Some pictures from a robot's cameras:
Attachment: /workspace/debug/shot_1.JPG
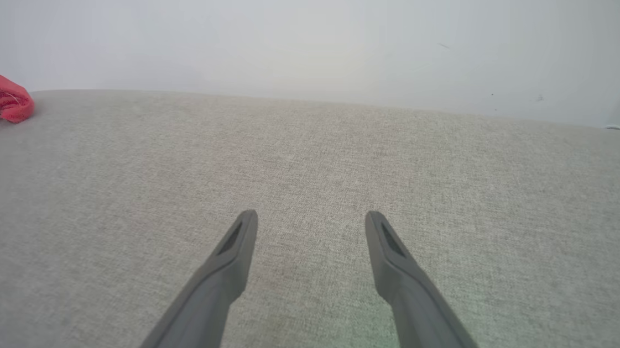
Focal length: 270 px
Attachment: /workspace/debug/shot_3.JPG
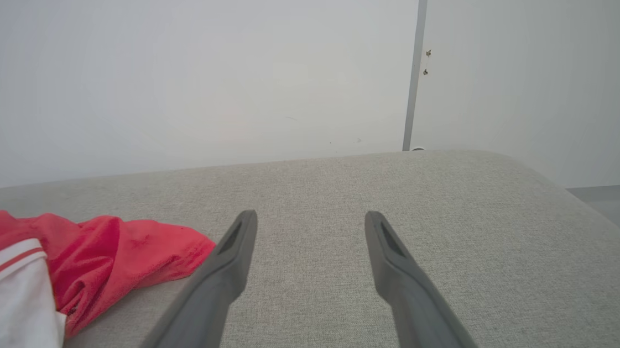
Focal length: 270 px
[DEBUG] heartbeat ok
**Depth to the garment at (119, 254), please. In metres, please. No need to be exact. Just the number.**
0.20

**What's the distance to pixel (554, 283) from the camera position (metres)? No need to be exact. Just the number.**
0.21

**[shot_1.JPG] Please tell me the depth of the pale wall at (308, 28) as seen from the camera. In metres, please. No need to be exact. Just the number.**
0.41

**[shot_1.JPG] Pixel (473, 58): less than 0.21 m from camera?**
No.

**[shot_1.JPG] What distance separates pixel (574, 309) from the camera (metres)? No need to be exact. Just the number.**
0.11

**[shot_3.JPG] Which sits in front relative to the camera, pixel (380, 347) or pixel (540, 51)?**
pixel (380, 347)

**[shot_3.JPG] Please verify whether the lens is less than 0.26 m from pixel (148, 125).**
No.

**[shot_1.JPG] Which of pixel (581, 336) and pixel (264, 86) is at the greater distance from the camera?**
pixel (264, 86)

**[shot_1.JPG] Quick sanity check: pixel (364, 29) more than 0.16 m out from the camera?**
Yes.

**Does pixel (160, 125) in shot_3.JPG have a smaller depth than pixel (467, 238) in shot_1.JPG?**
No.

